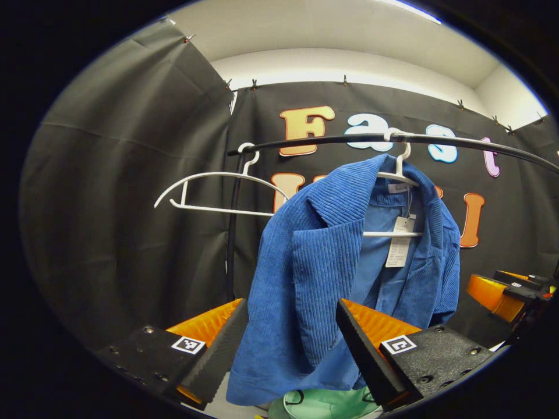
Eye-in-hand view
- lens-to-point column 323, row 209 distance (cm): 19
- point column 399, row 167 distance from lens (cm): 24
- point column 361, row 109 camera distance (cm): 76
